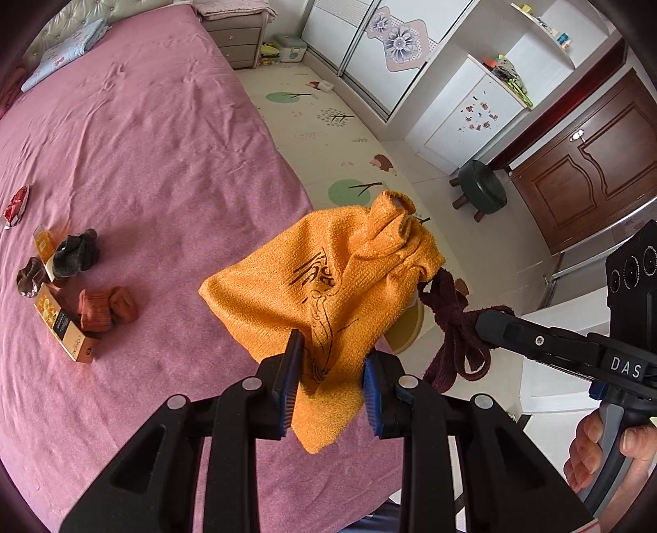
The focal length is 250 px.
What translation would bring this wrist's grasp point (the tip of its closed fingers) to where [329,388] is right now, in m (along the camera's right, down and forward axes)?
(0.000, 0.016, -0.026)

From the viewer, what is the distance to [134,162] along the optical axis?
0.29 meters

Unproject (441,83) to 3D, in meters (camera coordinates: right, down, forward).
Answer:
(0.585, -1.003, 0.945)

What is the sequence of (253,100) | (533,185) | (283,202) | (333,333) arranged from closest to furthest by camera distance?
(333,333) → (283,202) → (253,100) → (533,185)

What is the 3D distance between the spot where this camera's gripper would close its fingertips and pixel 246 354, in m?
0.17

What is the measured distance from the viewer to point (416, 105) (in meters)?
1.09

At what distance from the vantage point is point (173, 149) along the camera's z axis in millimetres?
321

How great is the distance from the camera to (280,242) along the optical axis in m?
0.12

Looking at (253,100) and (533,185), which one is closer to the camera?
(253,100)

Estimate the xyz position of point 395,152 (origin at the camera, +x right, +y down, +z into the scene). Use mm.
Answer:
(383, -716, 1328)

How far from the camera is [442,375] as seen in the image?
135mm

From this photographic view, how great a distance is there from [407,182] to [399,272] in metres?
1.31

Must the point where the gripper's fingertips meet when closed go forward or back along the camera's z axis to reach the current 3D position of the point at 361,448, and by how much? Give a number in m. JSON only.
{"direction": "forward", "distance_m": 0.125}

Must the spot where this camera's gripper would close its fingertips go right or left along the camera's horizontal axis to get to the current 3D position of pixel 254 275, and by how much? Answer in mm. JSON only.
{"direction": "left", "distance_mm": 37}

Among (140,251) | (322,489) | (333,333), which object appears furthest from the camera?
(140,251)

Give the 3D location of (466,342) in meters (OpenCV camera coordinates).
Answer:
(0.080, 0.040, 0.129)

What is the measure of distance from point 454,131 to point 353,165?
65.3cm

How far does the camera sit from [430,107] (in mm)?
1127

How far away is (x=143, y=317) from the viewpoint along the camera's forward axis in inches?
9.31

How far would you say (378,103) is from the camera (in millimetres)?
1215

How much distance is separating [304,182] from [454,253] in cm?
83.3

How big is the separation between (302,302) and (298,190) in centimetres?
30.9

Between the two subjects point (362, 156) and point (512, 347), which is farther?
point (362, 156)

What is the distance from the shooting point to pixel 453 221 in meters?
1.30

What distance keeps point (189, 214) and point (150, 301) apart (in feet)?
0.42

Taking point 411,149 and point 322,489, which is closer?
point 322,489
